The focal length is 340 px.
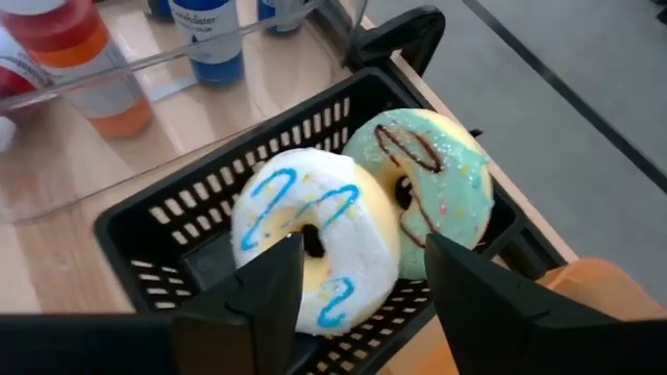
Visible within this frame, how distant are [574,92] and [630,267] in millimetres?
798

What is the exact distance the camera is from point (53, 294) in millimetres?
169

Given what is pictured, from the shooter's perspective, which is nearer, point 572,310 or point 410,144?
point 572,310

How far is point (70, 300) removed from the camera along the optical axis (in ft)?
0.552

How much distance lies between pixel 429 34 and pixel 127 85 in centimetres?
20.3

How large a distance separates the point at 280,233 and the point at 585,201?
1483 mm

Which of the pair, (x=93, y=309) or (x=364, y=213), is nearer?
(x=364, y=213)

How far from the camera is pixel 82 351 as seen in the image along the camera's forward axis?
0.036 metres

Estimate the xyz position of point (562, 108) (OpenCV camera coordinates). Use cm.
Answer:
(100.1, -35.2, 147.3)

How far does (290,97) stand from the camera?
23.7 centimetres

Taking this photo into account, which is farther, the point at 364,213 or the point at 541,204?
the point at 541,204

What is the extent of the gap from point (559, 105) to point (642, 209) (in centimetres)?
52.1

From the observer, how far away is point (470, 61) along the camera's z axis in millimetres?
1534

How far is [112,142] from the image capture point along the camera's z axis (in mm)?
206

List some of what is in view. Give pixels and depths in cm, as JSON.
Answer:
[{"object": "black basket", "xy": [156, 225], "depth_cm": 15.4}, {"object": "chocolate drizzle", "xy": [435, 167], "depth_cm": 14.1}]

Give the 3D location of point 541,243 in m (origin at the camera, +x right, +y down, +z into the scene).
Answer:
(0.114, 0.030, 0.184)

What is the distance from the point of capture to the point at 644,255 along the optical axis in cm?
119.8

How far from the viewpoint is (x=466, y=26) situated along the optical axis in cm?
163.9
